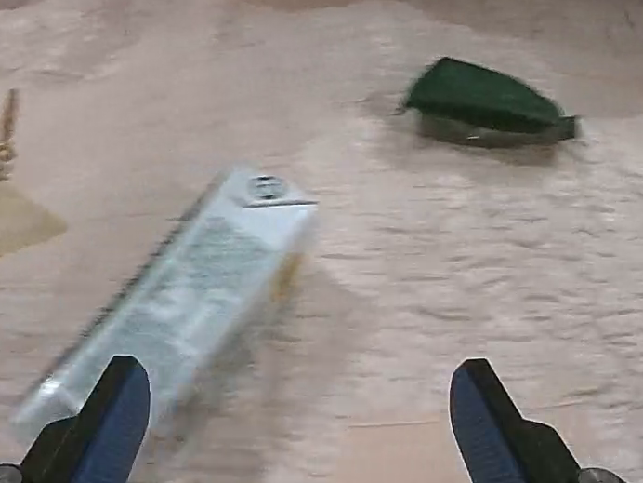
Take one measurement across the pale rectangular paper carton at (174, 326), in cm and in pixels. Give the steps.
Real size ≈ 3.7 cm
Opposite edges: (127, 284), (218, 364)
Apparent size = √((218 - 127)² + (364 - 284)²) = 121 px
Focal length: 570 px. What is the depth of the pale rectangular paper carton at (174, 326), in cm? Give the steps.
Distance from the camera = focal length · real size / apparent size = 570 · 3.7 / 121 = 17.4 cm
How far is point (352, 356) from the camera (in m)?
0.21
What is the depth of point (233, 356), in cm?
20.7
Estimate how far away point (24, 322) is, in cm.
21.0
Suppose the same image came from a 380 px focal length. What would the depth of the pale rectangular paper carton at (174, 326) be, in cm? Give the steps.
Distance from the camera = focal length · real size / apparent size = 380 · 3.7 / 121 = 11.6 cm
